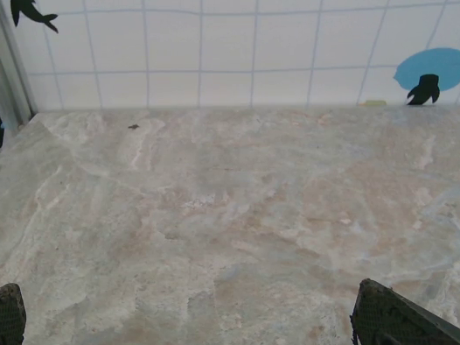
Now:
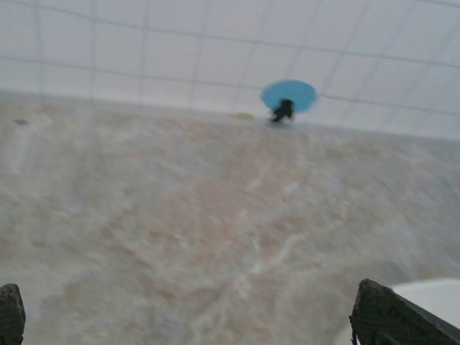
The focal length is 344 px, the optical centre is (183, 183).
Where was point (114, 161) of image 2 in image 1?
[240, 151]
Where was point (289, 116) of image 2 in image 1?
[436, 97]
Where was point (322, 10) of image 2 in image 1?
out of view
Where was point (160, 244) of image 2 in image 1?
[324, 231]
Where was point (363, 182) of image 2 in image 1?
out of view
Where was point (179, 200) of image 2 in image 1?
[332, 183]
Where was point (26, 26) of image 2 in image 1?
[134, 34]
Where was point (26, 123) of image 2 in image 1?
[138, 127]
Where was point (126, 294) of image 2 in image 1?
[298, 290]
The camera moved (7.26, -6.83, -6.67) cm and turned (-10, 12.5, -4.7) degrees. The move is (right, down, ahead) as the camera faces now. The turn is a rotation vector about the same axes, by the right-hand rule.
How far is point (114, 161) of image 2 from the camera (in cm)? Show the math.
In image 1: (240, 151)
Lens distortion: small
Without the rotation = (240, 151) rotated by (10, -12.5, 4.7) degrees = (170, 91)
Parallax in y = 91 - 161 = -70 px
Pixels from centre = 91 - 183 = -92 px
Depth = (focal length * move down - pixels from centre * move ahead) / parallax = (344 * (-6.83) - (-92) * (-6.67)) / (-70) = (-2349.52 - 613.64) / (-70) = -2963.16 / (-70) = 42.3 cm
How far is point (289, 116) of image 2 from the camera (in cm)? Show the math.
In image 1: (436, 97)
Lens distortion: small
Without the rotation = (436, 97) rotated by (10, -12.5, 4.7) degrees = (352, 62)
Parallax in x = 352 - 289 = 63 px
Pixels from centre = 352 - 183 = 169 px
Depth = (focal length * move right - pixels from centre * move ahead) / parallax = (344 * 7.26 - 169 * (-6.67)) / 63 = (2497.44 - (-1127.23)) / 63 = 3624.67 / 63 = 57.5 cm
